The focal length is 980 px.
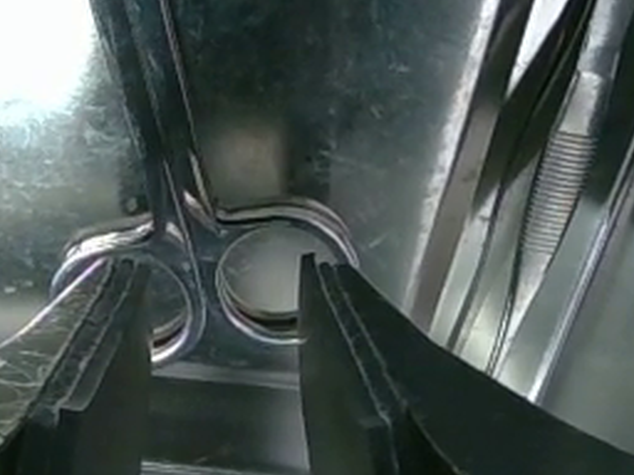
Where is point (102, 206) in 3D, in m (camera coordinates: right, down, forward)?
(-0.035, -0.005, 0.157)

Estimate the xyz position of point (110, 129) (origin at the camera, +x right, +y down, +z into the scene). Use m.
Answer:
(-0.032, -0.017, 0.149)

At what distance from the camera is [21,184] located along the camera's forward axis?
15.3cm

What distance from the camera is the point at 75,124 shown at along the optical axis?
0.485ft

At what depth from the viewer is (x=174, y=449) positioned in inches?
7.53

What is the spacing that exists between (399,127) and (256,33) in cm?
2.8

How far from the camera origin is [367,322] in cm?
11.2

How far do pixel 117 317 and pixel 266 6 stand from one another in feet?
0.169

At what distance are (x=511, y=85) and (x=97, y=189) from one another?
67 millimetres

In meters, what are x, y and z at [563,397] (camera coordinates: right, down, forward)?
(0.043, 0.028, 0.180)

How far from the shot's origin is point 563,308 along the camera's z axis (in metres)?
0.175

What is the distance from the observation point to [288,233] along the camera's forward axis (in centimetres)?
16.3

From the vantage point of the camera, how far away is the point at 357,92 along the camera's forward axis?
0.148 meters

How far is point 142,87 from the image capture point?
145 millimetres

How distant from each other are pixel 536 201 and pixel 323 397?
0.056 meters

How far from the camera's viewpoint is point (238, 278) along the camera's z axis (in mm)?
167
